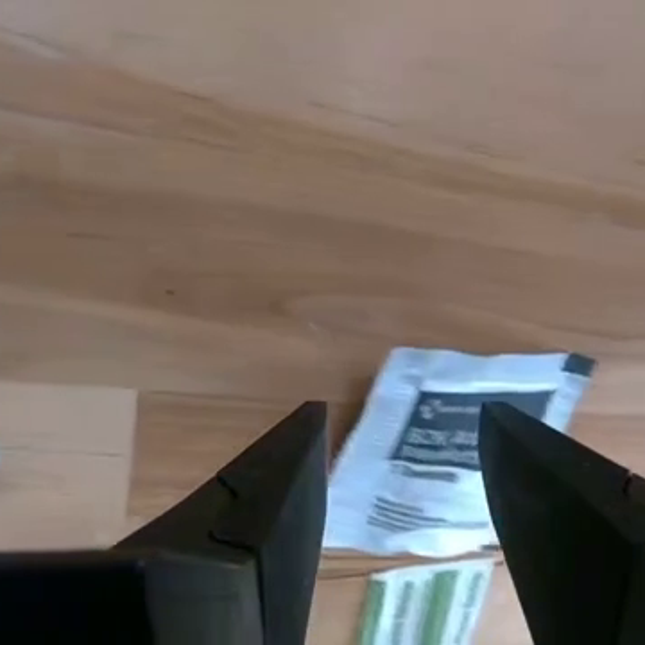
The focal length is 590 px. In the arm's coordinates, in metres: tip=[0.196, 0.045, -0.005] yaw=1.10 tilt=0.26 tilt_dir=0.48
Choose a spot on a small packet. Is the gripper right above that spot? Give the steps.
Small packet: at (407, 507)
Spot straight below the gripper: (402, 399)
Offset right in the image ~ 0.002 m
Offset up in the image ~ -0.029 m
Image right, in the arm's axes = (cos(yaw), sin(yaw)) = (cos(1.10), sin(1.10)) = (0.454, 0.891)
Image up, in the arm's axes = (-sin(yaw), cos(yaw)) = (-0.891, 0.454)
Move = offset right * image right + offset up * image up = 0.002 * (0.454, 0.891) + (-0.029) * (-0.891, 0.454) = (0.027, -0.011) m
Target = tip + move = (0.196, 0.045) + (0.027, -0.011) = (0.223, 0.034) m
Length of the move = sqrt(0.027**2 + (-0.011)**2) = 0.029 m
Lined up (within 0.02 m)? 0.029 >= 0.02, so no
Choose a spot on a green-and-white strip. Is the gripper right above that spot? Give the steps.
Green-and-white strip: at (423, 599)
Spot straight below the gripper: (402, 399)
Offset right in the image ~ 0.009 m
Offset up in the image ~ -0.066 m
Image right, in the arm's axes = (cos(yaw), sin(yaw)) = (cos(1.10), sin(1.10)) = (0.454, 0.891)
Image up, in the arm's axes = (-sin(yaw), cos(yaw)) = (-0.891, 0.454)
Move = offset right * image right + offset up * image up = 0.009 * (0.454, 0.891) + (-0.066) * (-0.891, 0.454) = (0.063, -0.022) m
Target = tip + move = (0.196, 0.045) + (0.063, -0.022) = (0.259, 0.023) m
Length of the move = sqrt(0.063**2 + (-0.022)**2) = 0.067 m
Lined up (within 0.02 m)? 0.067 >= 0.02, so no
